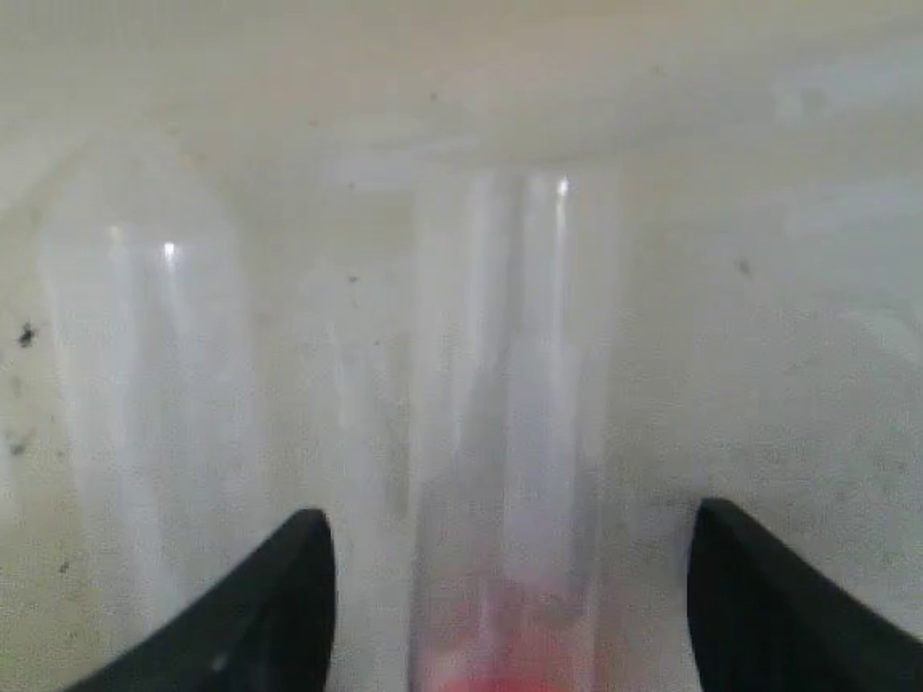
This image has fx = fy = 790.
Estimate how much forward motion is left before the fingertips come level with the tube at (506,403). About 1.0cm
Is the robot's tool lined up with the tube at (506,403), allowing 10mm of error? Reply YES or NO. NO
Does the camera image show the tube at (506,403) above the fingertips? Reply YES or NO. YES
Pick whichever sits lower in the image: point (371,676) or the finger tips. Point (371,676)
